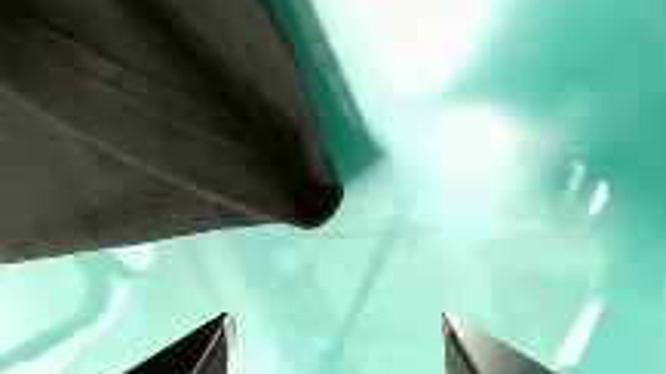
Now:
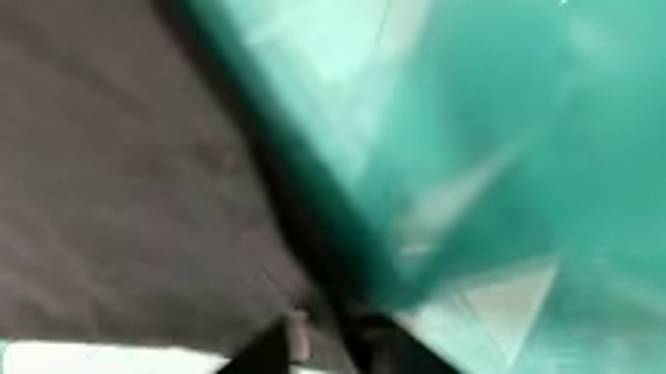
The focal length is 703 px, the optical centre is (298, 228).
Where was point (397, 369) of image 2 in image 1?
on the gripper
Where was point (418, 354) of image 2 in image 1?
on the gripper
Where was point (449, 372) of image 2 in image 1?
on the gripper
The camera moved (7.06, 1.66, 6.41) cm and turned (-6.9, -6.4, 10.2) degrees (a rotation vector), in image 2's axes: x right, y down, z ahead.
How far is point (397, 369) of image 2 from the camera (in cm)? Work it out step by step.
Same point in image 1: it moves with the camera, so can't triangulate
Estimated depth: about 14.9 cm
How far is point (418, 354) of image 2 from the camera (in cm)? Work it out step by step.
Same point in image 1: it moves with the camera, so can't triangulate
Estimated depth: about 14.3 cm
